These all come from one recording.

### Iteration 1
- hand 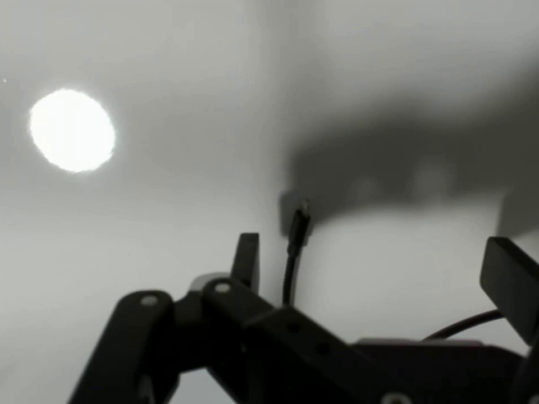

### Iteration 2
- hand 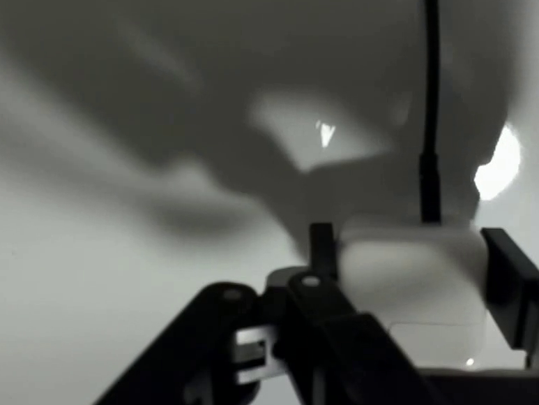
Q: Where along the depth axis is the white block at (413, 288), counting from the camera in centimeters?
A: 14.5
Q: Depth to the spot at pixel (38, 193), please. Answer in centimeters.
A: 17.6
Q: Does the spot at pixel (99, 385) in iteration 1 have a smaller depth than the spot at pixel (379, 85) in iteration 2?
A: yep
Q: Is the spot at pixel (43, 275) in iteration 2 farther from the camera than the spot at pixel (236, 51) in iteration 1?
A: yep
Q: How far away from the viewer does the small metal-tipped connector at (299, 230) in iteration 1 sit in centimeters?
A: 17.2
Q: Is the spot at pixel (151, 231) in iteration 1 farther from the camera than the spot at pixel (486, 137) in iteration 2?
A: yep
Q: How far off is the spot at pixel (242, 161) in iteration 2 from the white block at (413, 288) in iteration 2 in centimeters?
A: 6.6
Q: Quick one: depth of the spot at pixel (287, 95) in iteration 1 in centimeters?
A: 15.5
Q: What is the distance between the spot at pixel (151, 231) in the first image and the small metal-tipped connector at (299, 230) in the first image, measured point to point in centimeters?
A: 6.4
